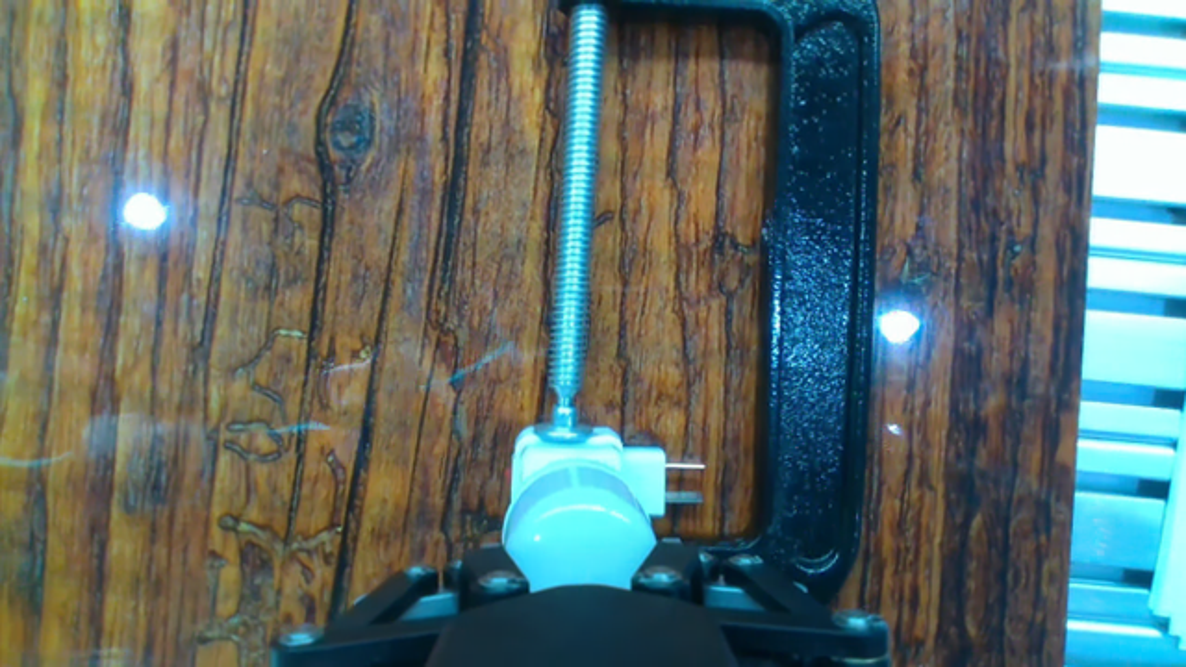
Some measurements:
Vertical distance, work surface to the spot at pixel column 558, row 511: 0.145 m
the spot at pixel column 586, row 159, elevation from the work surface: 0.020 m
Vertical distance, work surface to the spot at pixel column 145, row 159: 0.000 m
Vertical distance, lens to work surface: 0.361 m
